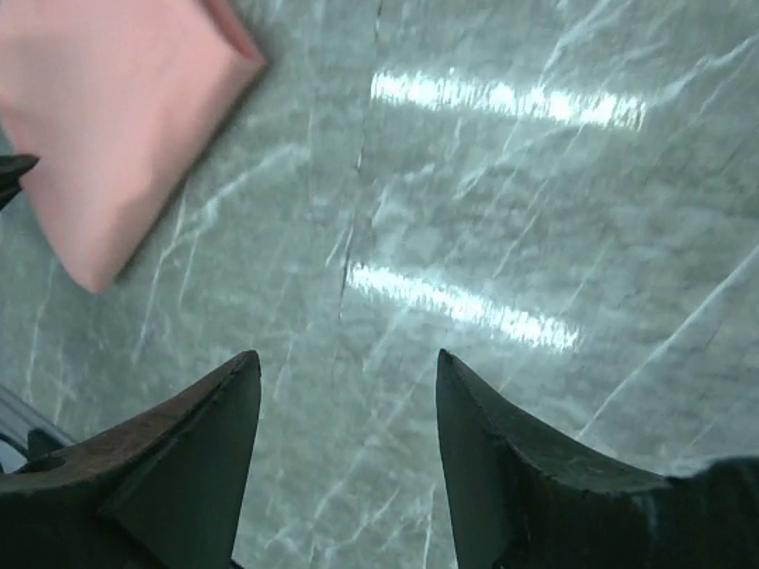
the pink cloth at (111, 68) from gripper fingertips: 0.32 m
